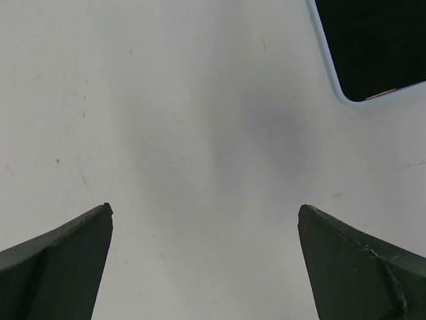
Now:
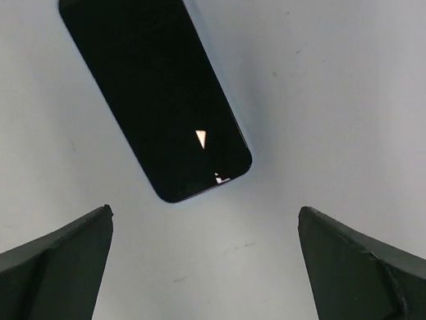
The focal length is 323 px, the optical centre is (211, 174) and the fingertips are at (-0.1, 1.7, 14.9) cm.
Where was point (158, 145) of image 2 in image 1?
[353, 44]
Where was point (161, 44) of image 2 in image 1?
out of view
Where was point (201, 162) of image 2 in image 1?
[395, 63]
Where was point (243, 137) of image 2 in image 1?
out of view
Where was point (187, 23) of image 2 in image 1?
out of view
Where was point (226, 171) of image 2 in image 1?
[419, 75]
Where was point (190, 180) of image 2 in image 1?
[378, 80]
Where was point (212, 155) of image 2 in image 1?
[409, 58]
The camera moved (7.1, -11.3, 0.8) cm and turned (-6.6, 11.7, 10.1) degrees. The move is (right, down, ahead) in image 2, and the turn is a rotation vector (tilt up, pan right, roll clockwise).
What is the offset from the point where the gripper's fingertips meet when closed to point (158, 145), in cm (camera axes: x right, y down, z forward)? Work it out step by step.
Match in image 1: (353, 44)
Lens distortion: small
With the camera's turn undone = (353, 44) rotated by (6.6, -11.7, -10.1) degrees = (258, -10)
Disparity in y = -10 - 145 = -155 px
Pixels from centre = -10 - 174 = -184 px
Depth = (focal length * move down - pixels from centre * move ahead) / disparity = (323 * (-11.3) - (-184) * 0.8) / (-155) = (-3649.9 - (-147.2)) / (-155) = -3502.7 / (-155) = 22.6 cm
Right of the camera = (x - centre x) * depth / focal length = (158 - 211) * 22.6 / 323 = -3.7 cm
Down from the camera = (y - centre y) * depth / focal length = (145 - 174) * 22.6 / 323 = -2.0 cm
Offset = (right, down, depth) - fingertips = (-3.7, -2.0, 22.6) - (-0.1, 1.7, 14.9) = (-3.6, -3.7, 7.7) cm
Is that point where the fingertips would close? no
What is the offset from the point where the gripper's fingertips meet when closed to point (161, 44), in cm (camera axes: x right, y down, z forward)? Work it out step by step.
Match in image 1: out of view, so can't triangulate
Depth by eye: about 20.6 cm
Right of the camera = (x - centre x) * depth / focal length = (161 - 211) * 20.6 / 323 = -3.2 cm
Down from the camera = (y - centre y) * depth / focal length = (44 - 174) * 20.6 / 323 = -8.3 cm
Offset = (right, down, depth) - fingertips = (-3.2, -8.3, 20.6) - (-0.1, 1.7, 14.9) = (-3.1, -10.0, 5.7) cm
Is that point where the fingertips would close? no
